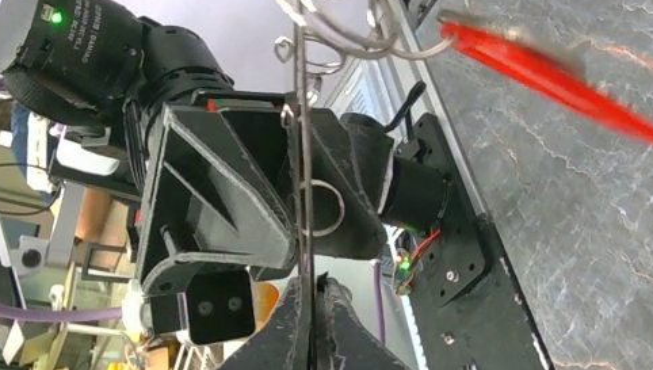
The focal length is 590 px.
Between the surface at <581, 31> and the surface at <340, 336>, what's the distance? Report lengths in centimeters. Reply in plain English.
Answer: The actual distance between the surface at <581, 31> and the surface at <340, 336> is close to 43.2 cm.
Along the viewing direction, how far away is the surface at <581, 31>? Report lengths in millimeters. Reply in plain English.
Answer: The distance from the camera to the surface at <581, 31> is 458 mm.
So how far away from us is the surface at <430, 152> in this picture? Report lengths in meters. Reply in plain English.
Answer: The surface at <430, 152> lies at roughly 0.584 m from the camera.
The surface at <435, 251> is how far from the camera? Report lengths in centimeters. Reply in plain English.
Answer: From the lens, the surface at <435, 251> is about 52.9 cm away.
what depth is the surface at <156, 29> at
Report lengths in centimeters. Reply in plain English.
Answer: From the viewpoint of this photo, the surface at <156, 29> is 32.9 cm away.
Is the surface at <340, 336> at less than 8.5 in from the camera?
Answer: Yes
